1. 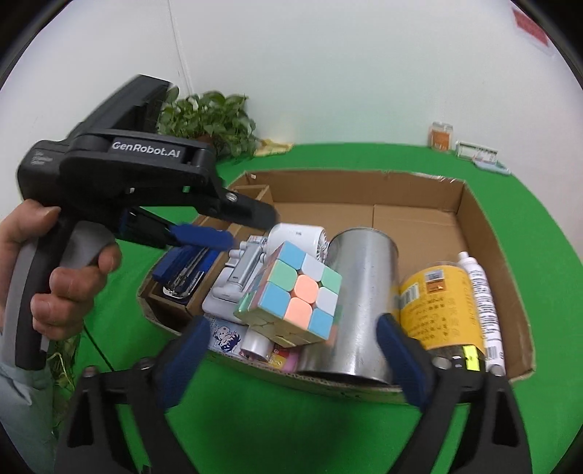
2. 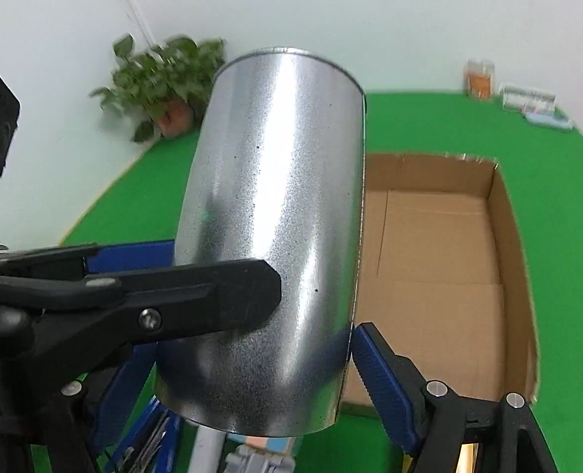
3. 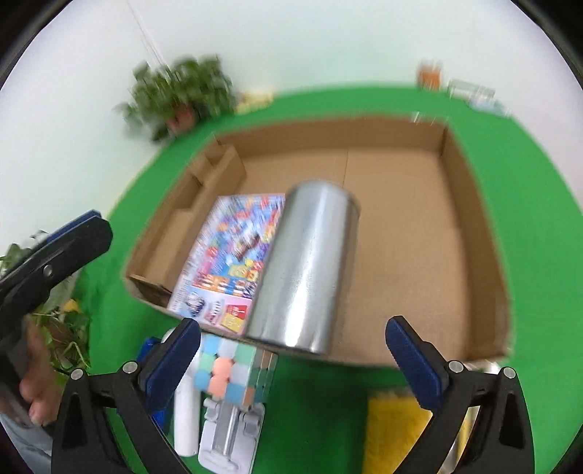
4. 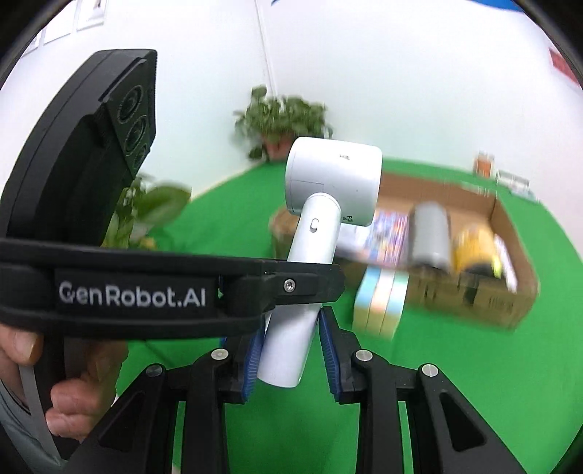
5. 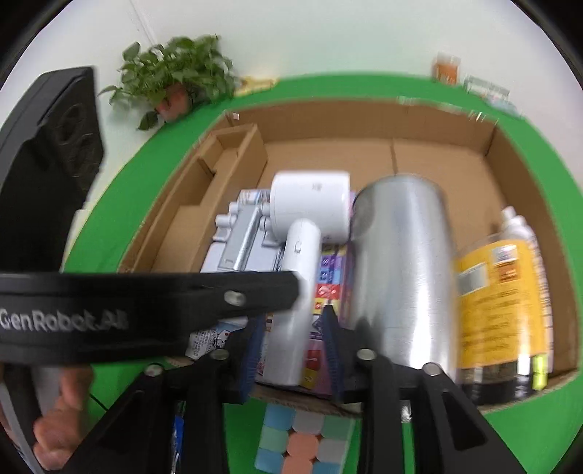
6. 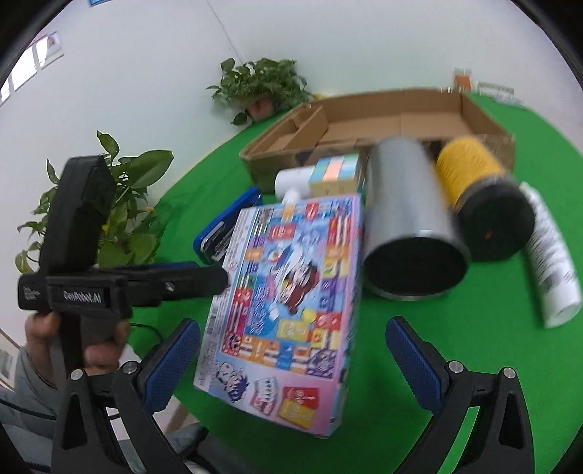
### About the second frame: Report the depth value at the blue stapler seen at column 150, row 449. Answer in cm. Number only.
24.9

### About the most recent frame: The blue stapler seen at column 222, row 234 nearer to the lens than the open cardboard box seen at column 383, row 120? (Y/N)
Y

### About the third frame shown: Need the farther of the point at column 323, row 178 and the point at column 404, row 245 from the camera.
point at column 323, row 178

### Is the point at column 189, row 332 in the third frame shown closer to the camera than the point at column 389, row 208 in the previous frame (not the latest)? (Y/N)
Y

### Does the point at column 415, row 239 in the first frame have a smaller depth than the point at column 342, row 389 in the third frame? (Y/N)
N

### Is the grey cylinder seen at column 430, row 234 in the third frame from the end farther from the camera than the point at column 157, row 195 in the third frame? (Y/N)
N

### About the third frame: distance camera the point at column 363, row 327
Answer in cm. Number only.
20.2

